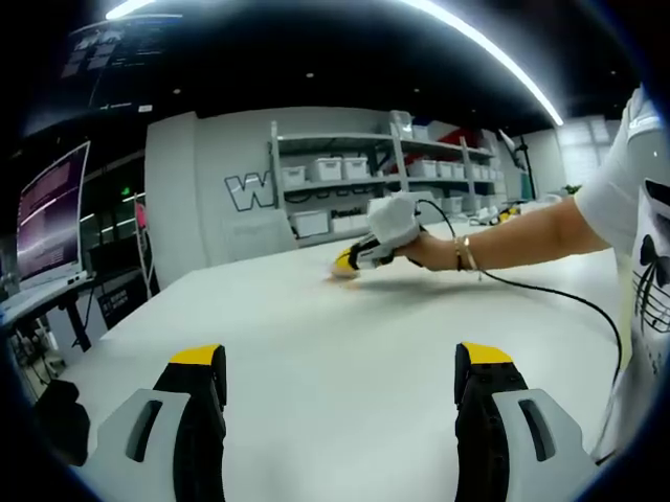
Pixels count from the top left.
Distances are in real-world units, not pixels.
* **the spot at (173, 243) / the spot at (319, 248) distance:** 2.3 m.
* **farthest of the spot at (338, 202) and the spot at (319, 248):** The spot at (338, 202).
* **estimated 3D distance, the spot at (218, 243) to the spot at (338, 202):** 1.9 m.
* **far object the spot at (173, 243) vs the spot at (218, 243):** The spot at (218, 243).
